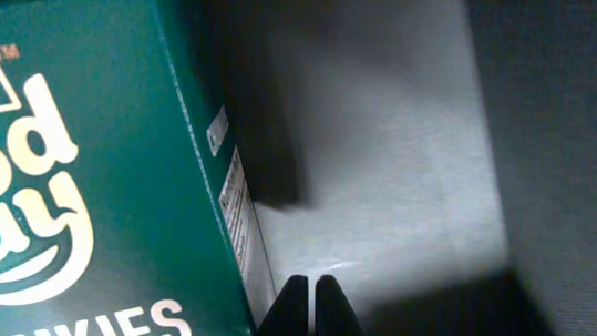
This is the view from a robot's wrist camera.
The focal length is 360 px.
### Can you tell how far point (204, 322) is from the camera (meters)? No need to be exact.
0.07 meters

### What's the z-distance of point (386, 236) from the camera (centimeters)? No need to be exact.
12 centimeters

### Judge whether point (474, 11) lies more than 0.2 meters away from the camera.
no

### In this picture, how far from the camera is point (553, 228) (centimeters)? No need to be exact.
9 centimeters

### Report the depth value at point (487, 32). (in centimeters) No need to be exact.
9 centimeters

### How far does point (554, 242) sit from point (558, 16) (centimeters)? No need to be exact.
6 centimeters

